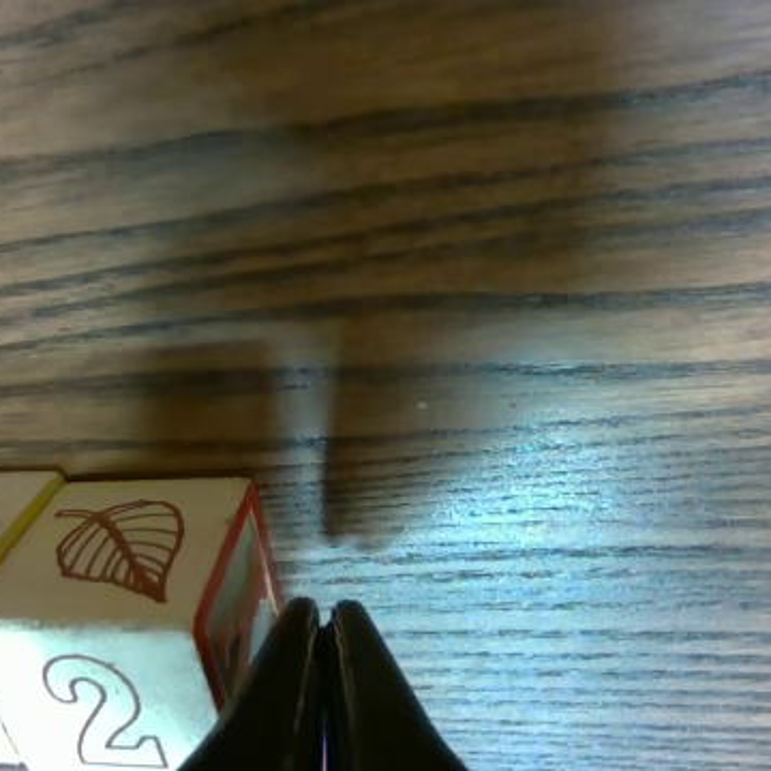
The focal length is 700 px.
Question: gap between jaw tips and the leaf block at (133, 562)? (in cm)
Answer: 2.7

